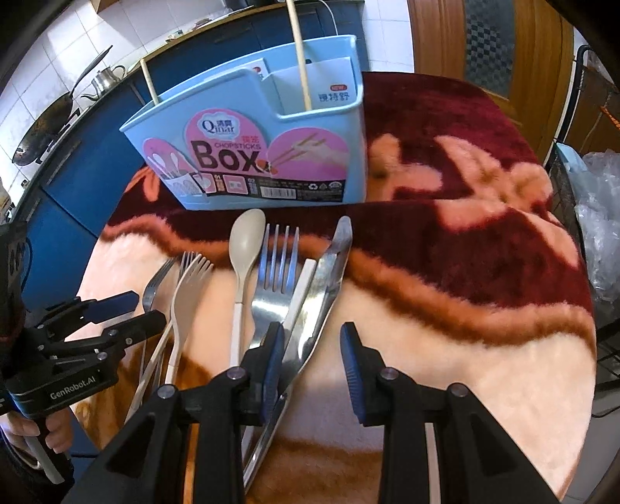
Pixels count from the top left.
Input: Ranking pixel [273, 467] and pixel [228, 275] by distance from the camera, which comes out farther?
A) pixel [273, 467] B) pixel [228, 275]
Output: B)
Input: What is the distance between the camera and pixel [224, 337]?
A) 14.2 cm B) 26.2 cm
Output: A)
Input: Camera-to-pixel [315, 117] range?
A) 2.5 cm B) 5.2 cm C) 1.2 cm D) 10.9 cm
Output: D)
